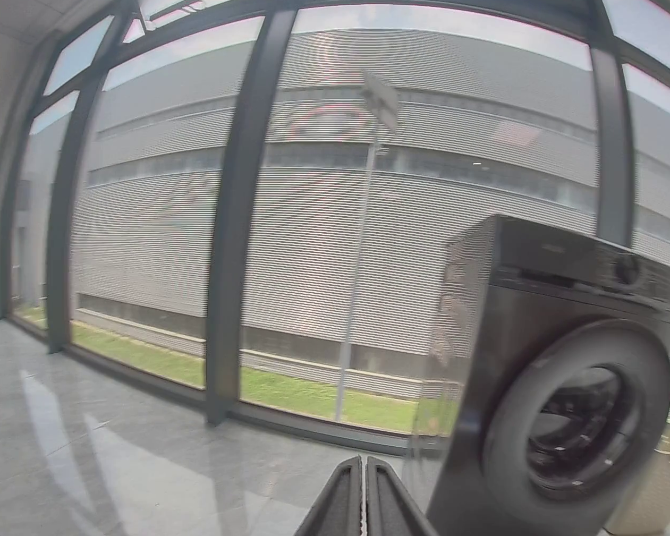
Measured from the camera, point [481, 255] is 47.0 centimeters away.
Of point [522, 346] and point [164, 459], the camera is closer to point [522, 346].
From the viewpoint of this photo, point [110, 351] is 137.0 centimeters away.
The z-distance from the camera to point [206, 401] is 102.8 centimeters.
From the lens, point [374, 324] is about 104.7 centimeters away.
